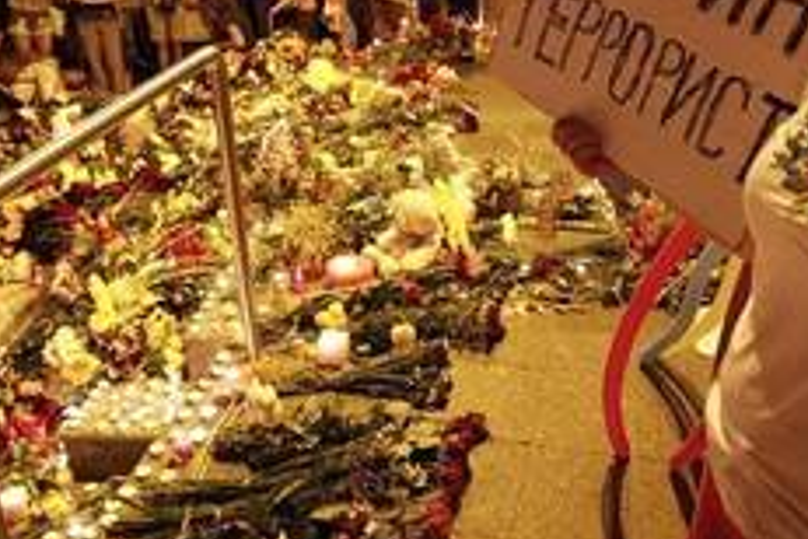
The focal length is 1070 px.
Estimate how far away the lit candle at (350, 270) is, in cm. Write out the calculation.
Opposite edges: (325, 270), (376, 270)
True size ≈ 21.5 cm
Size in pixels = 376 - 325 = 51 px
Distance from the camera = focal length × true size / size in pixels = 1070 × 21.5 / 51 = 451.1 cm
